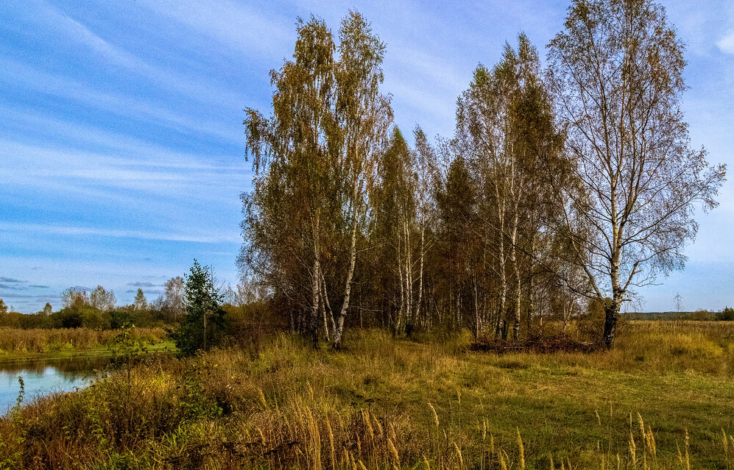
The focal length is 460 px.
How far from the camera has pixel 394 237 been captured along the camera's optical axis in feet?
78.7

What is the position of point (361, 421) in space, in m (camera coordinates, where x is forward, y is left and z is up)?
(5.74, 0.06, -2.32)

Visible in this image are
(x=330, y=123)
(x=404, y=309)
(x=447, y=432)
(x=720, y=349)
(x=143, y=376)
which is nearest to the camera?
(x=447, y=432)

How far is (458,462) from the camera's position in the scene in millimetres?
4536

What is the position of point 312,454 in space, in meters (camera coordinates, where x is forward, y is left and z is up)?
(4.17, 0.49, -1.98)

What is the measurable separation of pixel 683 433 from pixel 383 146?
13254 millimetres

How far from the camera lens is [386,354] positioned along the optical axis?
46.4ft

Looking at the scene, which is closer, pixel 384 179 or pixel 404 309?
pixel 384 179

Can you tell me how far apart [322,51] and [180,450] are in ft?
48.6

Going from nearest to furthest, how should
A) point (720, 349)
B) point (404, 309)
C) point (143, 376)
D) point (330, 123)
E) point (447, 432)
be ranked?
point (447, 432), point (143, 376), point (720, 349), point (330, 123), point (404, 309)

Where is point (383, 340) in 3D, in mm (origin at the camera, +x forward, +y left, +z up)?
(17079, -605, -3904)

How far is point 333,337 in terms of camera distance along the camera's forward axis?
18595 mm

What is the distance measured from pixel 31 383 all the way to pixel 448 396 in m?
15.8

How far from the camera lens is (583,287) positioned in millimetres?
17014

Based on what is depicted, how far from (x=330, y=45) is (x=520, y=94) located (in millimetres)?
7448

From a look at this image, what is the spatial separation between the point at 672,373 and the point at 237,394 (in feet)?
33.7

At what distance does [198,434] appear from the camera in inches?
243

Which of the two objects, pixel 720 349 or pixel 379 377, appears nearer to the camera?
pixel 379 377

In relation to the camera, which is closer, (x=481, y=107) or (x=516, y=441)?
(x=516, y=441)

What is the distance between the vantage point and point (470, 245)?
1864 cm

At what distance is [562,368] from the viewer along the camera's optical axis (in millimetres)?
11653

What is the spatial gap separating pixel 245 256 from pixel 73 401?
17.5 m

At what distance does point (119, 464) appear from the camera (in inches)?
228
